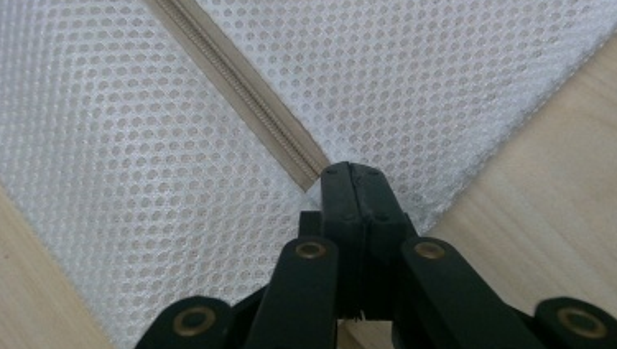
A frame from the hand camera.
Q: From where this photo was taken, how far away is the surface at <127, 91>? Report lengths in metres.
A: Its depth is about 0.127 metres.
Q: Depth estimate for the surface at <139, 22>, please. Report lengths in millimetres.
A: That's 133 millimetres.
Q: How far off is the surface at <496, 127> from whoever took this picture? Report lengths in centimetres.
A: I'd estimate 11.0 centimetres.
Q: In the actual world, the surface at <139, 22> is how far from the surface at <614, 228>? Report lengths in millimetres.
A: roughly 171 millimetres
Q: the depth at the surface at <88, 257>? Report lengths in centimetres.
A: That's 12.2 centimetres.
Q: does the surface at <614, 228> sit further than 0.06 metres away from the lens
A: yes
